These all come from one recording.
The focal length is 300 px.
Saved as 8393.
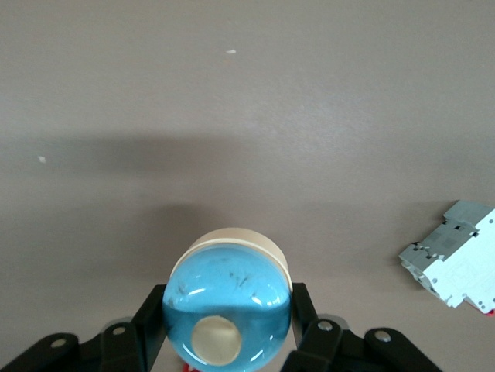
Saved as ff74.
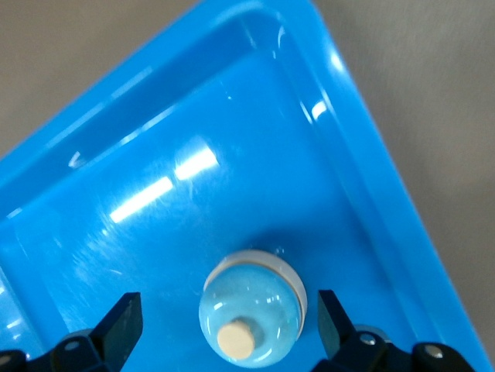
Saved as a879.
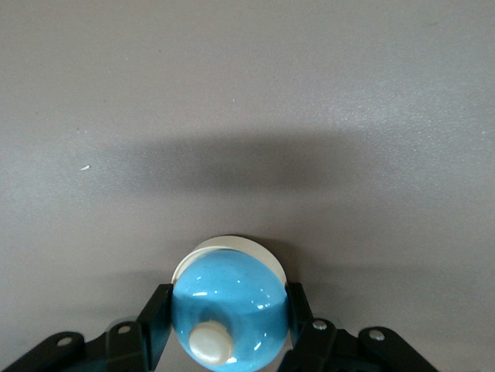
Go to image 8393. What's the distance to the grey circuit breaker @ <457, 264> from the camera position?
The grey circuit breaker @ <457, 264> sits about 225 mm away.
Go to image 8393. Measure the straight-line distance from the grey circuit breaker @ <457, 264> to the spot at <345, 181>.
Close to 103 mm.
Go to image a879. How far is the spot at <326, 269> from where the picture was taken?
I'd say 148 mm.
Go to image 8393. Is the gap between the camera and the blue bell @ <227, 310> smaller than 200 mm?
Yes
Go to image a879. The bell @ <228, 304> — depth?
Looks like 123 mm.
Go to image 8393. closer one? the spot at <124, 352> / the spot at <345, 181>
The nearer one is the spot at <124, 352>.
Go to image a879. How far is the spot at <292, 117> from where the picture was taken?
144 mm, roughly.
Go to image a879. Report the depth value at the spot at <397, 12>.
Looks like 129 mm.
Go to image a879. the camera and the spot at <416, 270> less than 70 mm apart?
No
